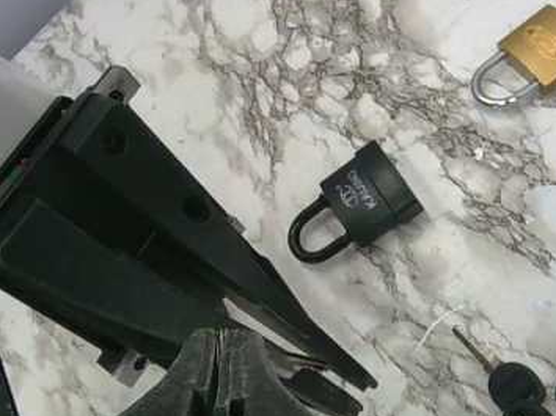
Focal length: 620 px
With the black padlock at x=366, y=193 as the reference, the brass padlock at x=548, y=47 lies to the right in the picture.
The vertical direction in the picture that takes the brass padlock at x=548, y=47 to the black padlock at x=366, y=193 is down.
